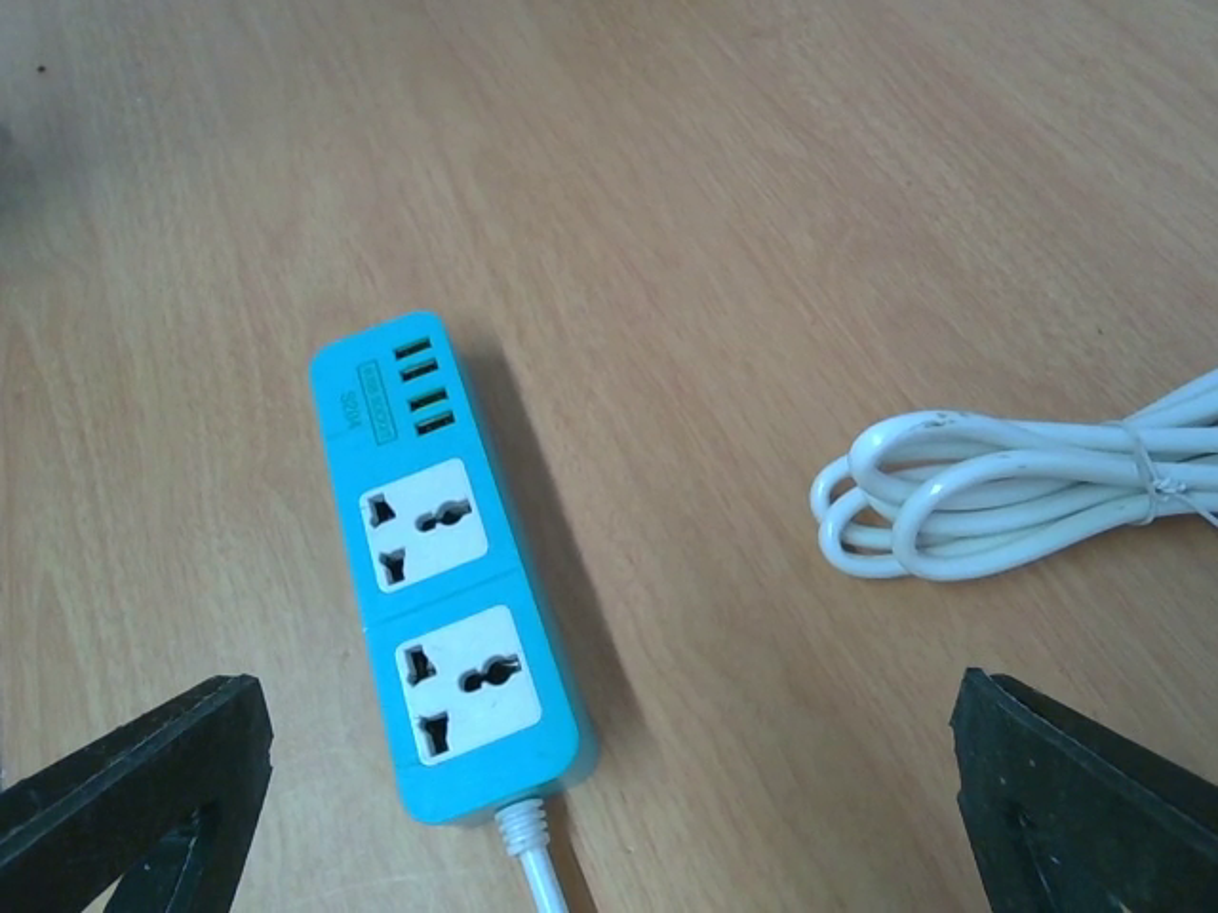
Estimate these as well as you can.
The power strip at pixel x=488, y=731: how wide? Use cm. approx. 4.9 cm
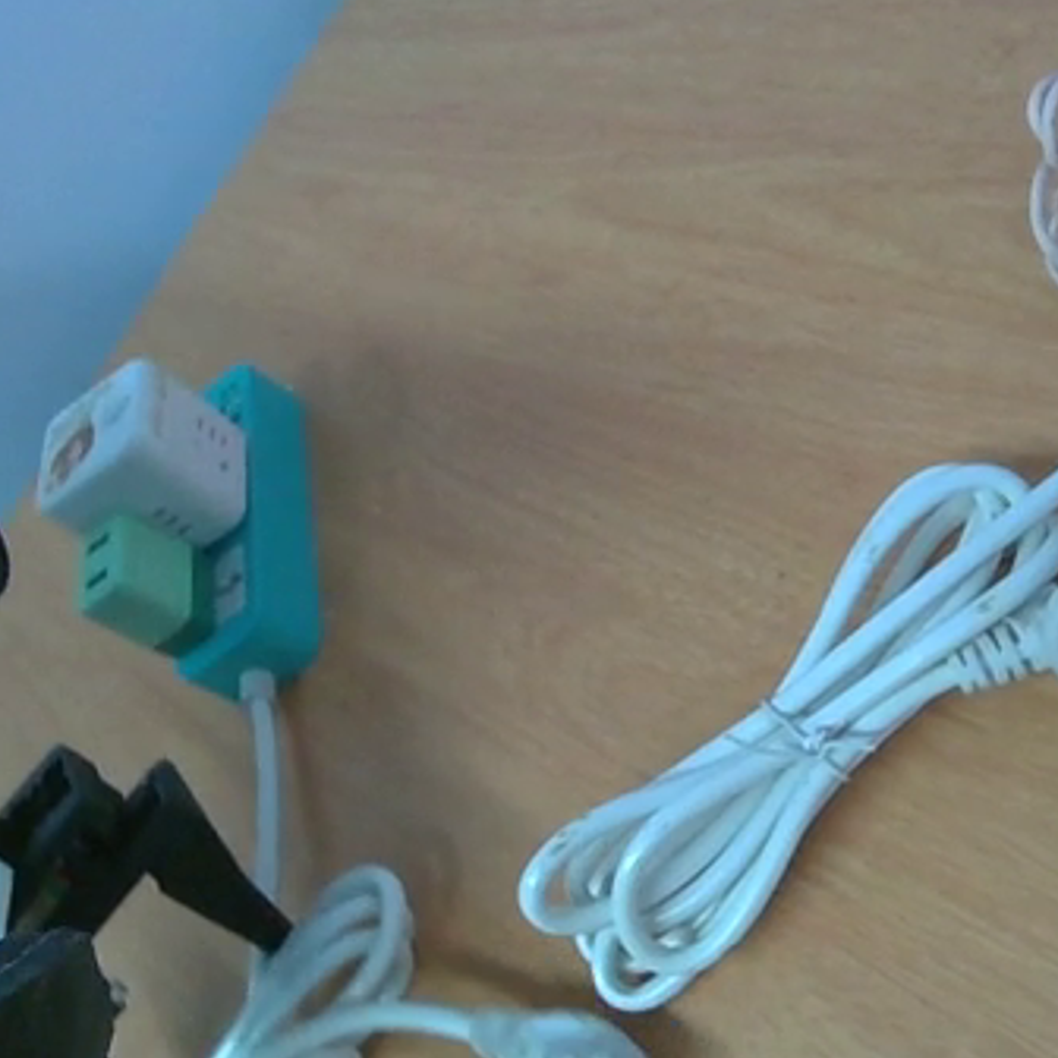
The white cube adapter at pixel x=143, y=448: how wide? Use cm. approx. 7.6 cm
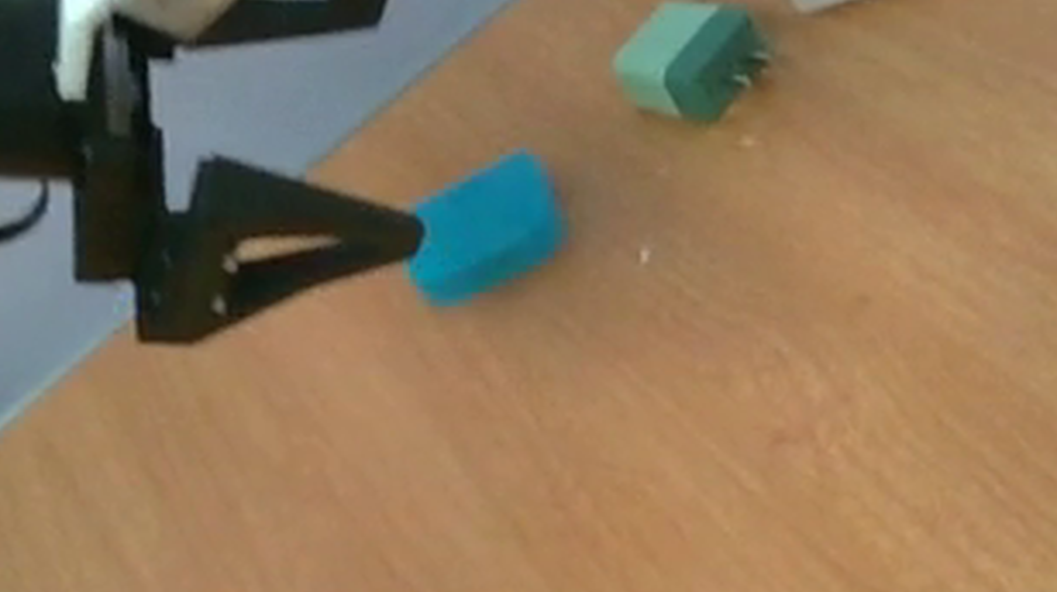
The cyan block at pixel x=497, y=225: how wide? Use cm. approx. 6.5 cm
